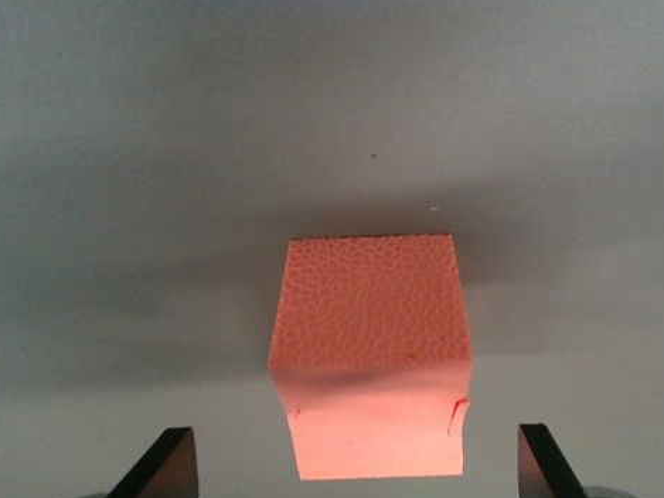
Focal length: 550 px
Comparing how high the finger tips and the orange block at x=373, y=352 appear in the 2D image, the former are lower.
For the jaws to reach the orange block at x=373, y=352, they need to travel 0.4 cm right, 2.4 cm up and 0.5 cm forward.
